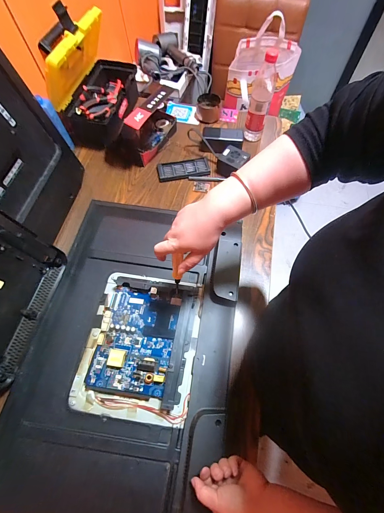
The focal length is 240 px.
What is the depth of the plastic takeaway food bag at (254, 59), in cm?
104.4
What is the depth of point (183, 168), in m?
0.705
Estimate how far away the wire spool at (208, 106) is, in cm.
79.8
